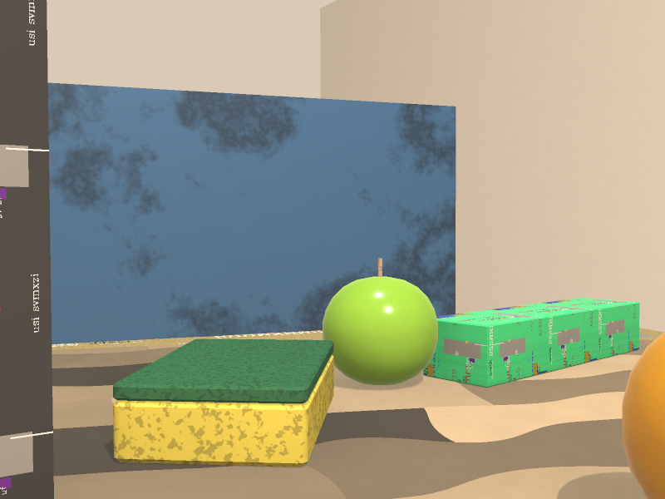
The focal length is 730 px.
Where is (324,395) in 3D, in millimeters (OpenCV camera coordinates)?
(-3, 64, 322)

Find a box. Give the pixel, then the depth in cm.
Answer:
[531, 339], 41.8 cm

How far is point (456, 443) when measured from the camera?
291mm

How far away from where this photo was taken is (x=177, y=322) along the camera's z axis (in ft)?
2.800

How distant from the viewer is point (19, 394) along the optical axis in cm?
19.7

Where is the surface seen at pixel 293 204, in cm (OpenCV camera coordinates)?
(-4.7, -5.5, 89.6)

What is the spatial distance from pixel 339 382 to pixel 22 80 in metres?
0.258

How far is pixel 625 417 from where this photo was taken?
197 mm

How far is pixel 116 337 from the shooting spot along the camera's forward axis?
83.2 cm

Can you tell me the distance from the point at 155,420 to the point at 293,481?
0.185ft

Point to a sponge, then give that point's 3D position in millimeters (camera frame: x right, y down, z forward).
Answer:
[226,403], at (-38, 56, 264)

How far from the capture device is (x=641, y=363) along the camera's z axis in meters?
0.197

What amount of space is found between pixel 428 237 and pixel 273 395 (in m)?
0.715

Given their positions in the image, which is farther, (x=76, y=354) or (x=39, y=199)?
(x=76, y=354)

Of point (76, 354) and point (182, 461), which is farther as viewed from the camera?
point (76, 354)

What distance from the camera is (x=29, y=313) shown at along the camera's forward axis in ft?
0.649

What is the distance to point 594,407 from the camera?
0.348 m

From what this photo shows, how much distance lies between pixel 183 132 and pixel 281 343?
0.545m

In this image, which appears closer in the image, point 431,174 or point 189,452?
point 189,452
